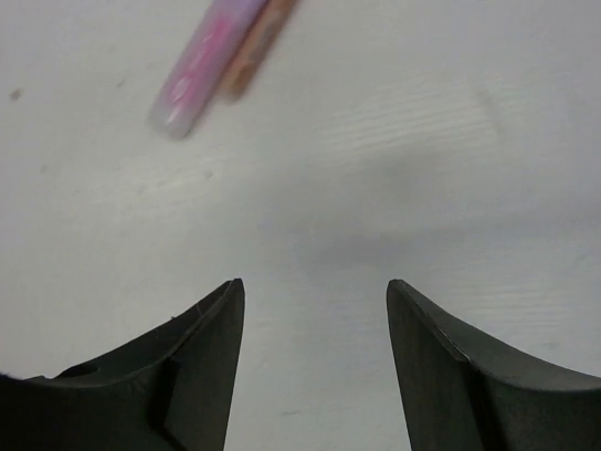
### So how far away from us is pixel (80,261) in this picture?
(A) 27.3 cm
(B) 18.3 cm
(A) 27.3 cm

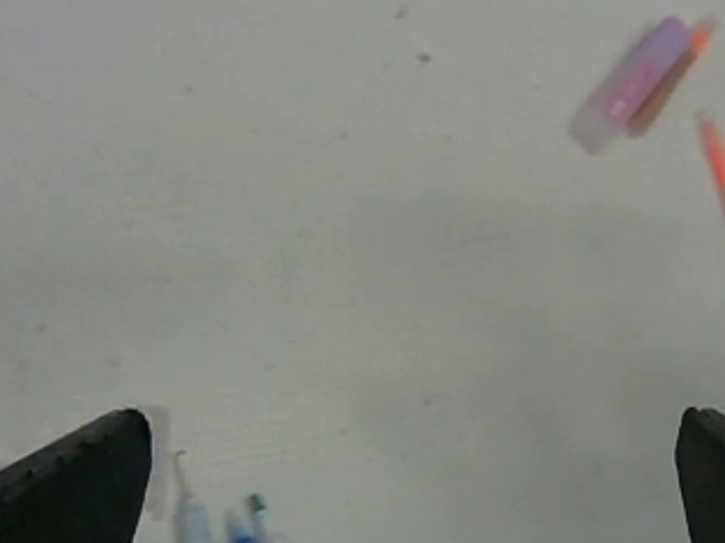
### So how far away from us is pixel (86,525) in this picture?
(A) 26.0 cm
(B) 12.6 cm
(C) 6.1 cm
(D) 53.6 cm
(B) 12.6 cm

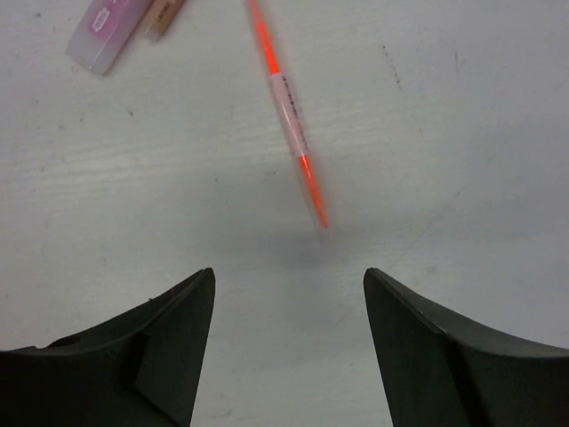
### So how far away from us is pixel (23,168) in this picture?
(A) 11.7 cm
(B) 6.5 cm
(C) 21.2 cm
(C) 21.2 cm

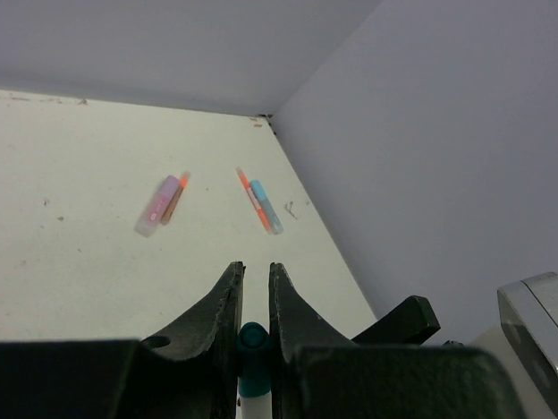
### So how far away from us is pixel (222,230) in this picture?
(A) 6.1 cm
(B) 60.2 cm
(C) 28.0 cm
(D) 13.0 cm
(B) 60.2 cm

